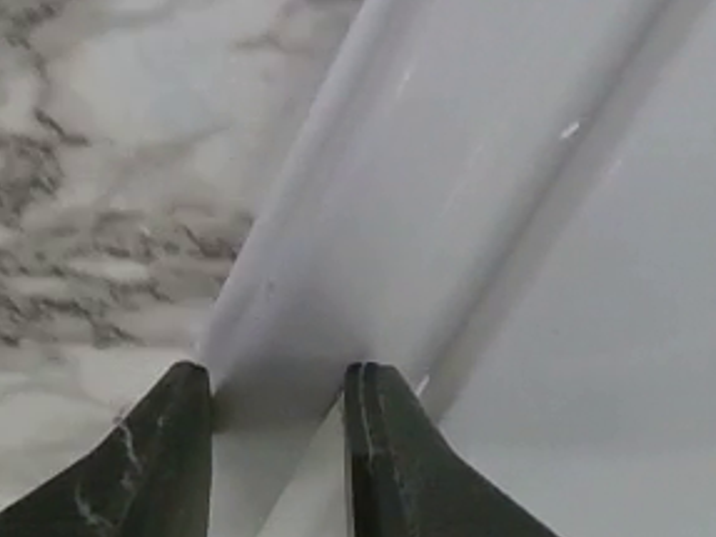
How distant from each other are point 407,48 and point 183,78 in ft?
0.101

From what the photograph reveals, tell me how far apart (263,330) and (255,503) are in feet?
0.099

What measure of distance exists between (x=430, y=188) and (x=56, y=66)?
0.054 m

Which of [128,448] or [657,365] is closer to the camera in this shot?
[128,448]

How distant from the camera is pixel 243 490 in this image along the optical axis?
173 mm

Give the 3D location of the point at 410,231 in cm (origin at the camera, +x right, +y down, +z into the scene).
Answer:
(0.7, -0.5, 15.4)

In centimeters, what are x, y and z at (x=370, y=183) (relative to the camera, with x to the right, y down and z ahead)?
(0.2, -1.2, 15.1)

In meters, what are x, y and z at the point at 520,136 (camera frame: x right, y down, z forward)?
(0.022, -0.018, 0.147)

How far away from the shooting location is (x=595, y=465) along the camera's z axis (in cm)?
17.1

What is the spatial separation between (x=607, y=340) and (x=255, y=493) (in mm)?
60

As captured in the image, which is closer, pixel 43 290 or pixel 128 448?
pixel 128 448

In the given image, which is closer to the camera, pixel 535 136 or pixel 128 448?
pixel 128 448

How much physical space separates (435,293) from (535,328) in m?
0.016

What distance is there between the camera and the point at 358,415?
0.133 m

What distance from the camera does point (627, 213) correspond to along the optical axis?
0.151 metres

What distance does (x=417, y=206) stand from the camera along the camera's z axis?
15.2cm

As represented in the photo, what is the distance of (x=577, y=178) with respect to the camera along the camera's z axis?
0.149 meters

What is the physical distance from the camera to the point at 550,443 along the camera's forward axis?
0.170 m

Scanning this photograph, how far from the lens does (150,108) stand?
0.149 meters

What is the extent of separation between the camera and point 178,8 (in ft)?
0.466

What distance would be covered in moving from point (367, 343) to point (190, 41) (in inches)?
2.04
